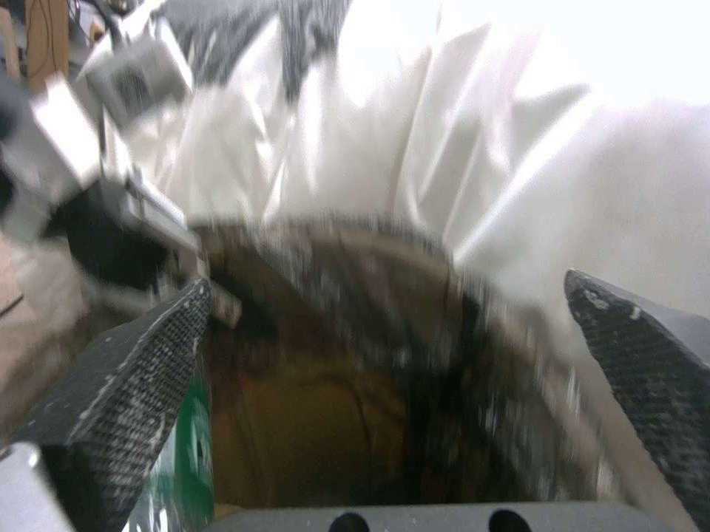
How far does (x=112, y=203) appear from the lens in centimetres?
20.9

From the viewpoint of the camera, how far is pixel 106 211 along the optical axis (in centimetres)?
20.7

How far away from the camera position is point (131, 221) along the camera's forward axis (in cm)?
21.1

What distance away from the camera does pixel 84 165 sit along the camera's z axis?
198mm
